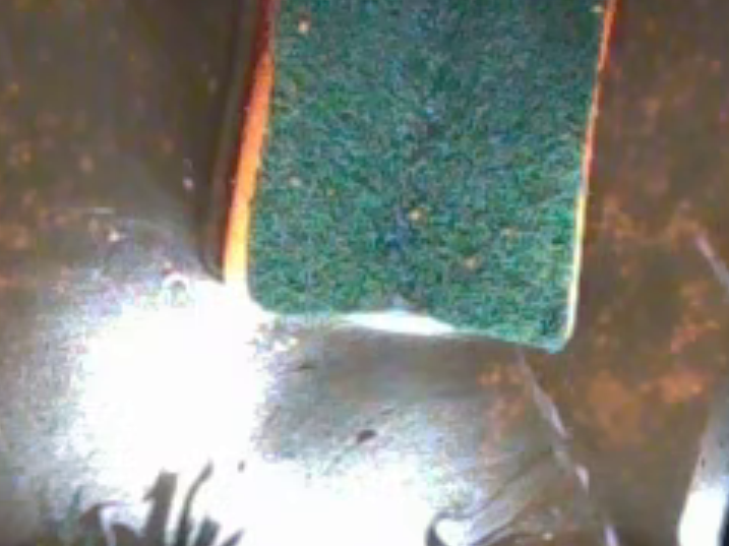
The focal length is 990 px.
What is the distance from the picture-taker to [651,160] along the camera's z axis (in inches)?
6.31

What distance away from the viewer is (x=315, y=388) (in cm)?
17.1

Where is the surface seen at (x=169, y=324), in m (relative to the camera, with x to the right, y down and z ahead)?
(-0.032, 0.009, 0.167)

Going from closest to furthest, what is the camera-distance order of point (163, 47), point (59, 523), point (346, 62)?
1. point (346, 62)
2. point (163, 47)
3. point (59, 523)

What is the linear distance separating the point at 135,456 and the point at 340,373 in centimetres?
3.8

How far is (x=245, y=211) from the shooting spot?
0.134 m

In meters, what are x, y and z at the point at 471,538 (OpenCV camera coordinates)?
(0.020, 0.048, 0.180)

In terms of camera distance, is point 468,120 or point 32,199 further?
point 32,199

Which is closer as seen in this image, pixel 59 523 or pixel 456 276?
pixel 456 276

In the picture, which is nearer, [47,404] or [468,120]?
[468,120]

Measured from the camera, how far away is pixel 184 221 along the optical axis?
6.37 inches

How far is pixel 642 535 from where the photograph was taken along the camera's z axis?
18.1cm

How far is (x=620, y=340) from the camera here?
17.0 cm

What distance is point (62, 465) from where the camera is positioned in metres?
0.174

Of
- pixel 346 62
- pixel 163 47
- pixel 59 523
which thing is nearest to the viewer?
pixel 346 62

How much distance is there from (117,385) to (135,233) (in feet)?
0.088

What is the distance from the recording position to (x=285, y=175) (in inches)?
5.19

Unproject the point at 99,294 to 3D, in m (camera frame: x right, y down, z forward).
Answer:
(-0.043, 0.003, 0.165)

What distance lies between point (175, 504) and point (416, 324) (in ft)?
0.204

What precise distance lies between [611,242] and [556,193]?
0.035 metres

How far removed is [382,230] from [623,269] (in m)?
0.052

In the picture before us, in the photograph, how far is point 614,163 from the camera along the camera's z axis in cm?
16.0

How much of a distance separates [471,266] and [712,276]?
0.054 meters
